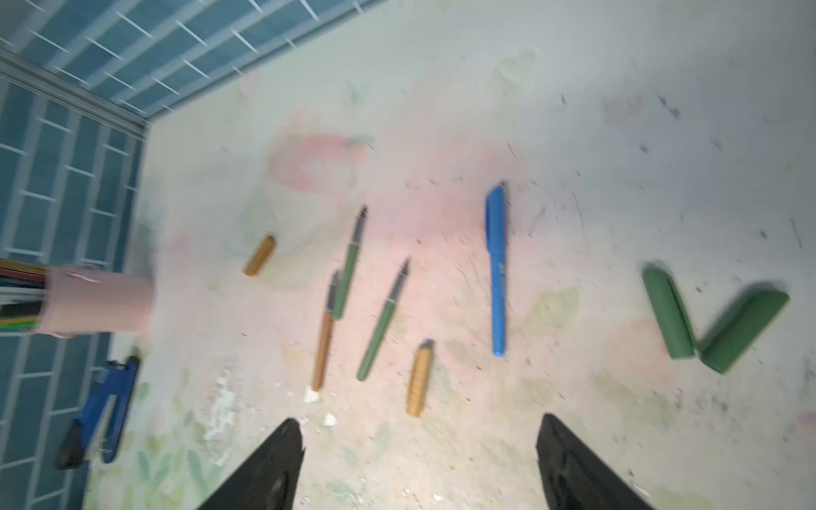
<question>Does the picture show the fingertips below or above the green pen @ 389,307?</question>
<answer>Below</answer>
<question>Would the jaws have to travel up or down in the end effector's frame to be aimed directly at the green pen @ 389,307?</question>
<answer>Down</answer>
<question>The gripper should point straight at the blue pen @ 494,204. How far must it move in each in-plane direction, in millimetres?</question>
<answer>Right: 73 millimeters and up: 17 millimeters</answer>
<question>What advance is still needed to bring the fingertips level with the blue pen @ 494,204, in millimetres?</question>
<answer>194 millimeters</answer>
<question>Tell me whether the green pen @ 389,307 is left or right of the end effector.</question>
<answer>Left</answer>
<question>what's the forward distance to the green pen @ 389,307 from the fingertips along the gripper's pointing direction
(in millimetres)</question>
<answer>181 millimeters</answer>
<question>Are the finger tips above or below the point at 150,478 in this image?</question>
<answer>Above</answer>
